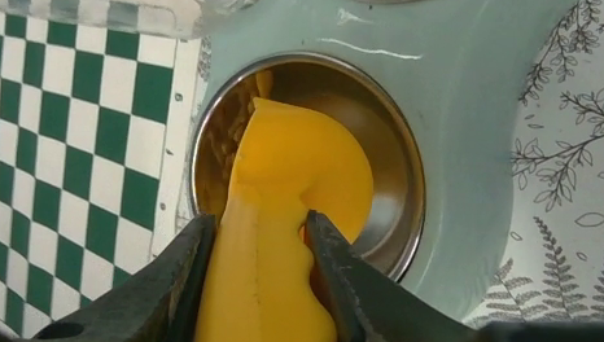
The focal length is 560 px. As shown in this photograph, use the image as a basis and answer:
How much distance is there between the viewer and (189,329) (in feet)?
0.30

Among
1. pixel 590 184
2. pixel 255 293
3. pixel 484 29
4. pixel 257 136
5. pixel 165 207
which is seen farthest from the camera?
pixel 165 207

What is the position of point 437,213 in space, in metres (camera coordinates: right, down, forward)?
(0.050, 0.016, 0.214)

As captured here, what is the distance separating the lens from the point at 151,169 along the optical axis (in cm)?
37.3

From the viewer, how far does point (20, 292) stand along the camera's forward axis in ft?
1.58

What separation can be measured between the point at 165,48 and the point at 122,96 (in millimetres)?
54

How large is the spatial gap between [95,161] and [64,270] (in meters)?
0.10

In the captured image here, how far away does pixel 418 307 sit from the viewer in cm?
8.7

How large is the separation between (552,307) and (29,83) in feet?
1.37

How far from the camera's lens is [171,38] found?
0.36m

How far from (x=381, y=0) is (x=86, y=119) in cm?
27.7

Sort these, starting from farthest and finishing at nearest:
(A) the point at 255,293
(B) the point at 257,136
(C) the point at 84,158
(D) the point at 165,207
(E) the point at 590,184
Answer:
(C) the point at 84,158
(D) the point at 165,207
(E) the point at 590,184
(B) the point at 257,136
(A) the point at 255,293

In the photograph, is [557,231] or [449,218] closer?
[449,218]

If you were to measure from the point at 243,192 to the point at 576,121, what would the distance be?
150 mm

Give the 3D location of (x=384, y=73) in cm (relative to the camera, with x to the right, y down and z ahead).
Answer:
(3.2, -3.8, 22.0)

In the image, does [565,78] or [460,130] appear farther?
[565,78]

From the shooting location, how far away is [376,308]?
86mm

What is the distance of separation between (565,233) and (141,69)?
0.27 metres

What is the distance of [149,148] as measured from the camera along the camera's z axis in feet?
1.23

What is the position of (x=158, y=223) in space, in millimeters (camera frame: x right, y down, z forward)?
(-97, 35, 373)

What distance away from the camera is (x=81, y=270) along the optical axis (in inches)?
16.76

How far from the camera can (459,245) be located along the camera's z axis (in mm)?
224

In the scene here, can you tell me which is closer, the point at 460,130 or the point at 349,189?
the point at 349,189
